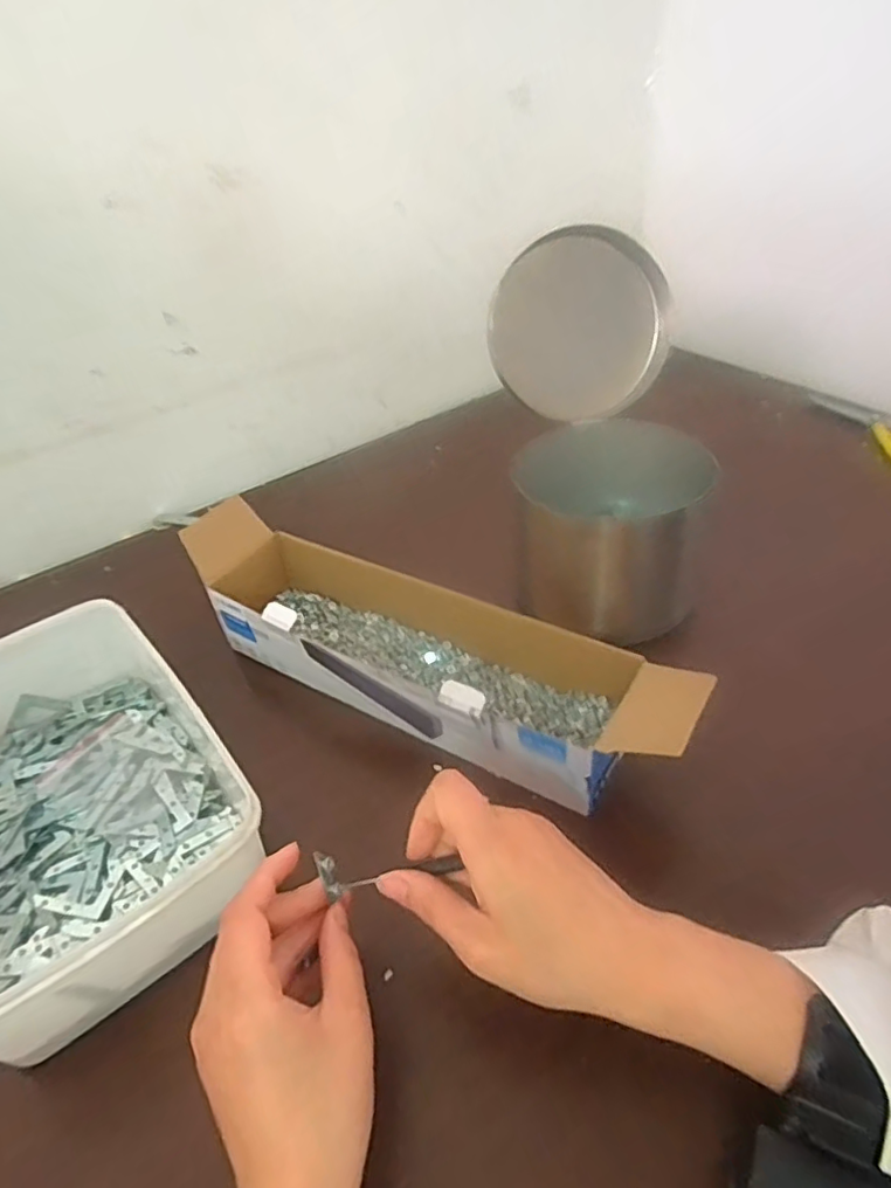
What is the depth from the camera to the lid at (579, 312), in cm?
57.7
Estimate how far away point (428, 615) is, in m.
0.453
